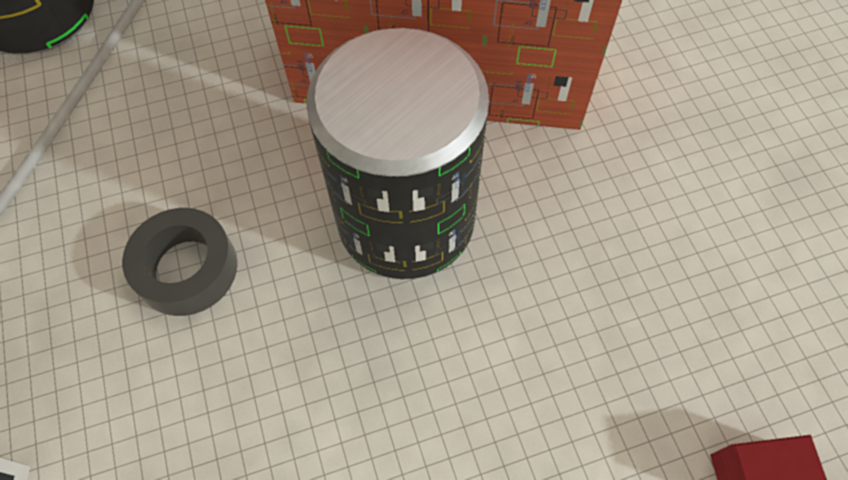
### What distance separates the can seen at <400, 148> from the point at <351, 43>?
Around 5.7 cm.

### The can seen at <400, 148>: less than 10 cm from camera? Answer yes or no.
No.

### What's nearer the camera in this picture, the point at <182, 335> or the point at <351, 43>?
The point at <351, 43>.

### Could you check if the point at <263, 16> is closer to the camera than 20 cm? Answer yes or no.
No.

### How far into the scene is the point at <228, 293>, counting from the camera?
Around 36.0 cm.

